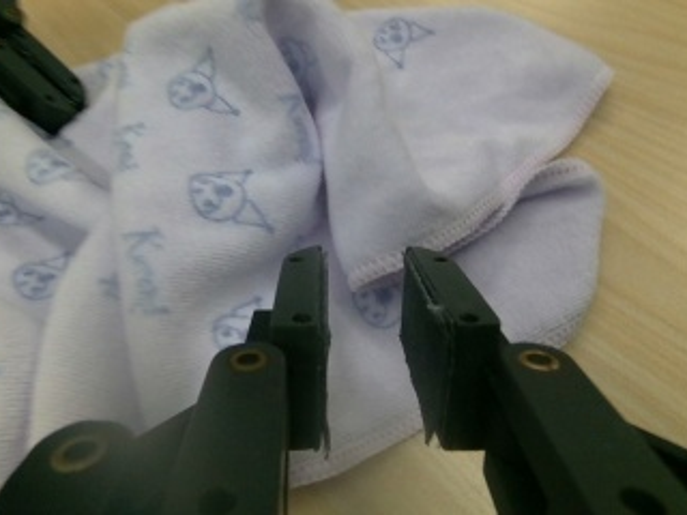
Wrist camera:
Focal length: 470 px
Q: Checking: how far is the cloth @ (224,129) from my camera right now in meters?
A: Around 0.171 metres
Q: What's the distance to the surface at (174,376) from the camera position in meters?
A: Around 0.132 metres
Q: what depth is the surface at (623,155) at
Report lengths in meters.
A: Around 0.202 metres
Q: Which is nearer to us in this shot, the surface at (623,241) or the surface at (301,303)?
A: The surface at (301,303)
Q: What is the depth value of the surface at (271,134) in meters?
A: Around 0.172 metres
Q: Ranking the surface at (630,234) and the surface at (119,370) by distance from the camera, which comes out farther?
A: The surface at (630,234)
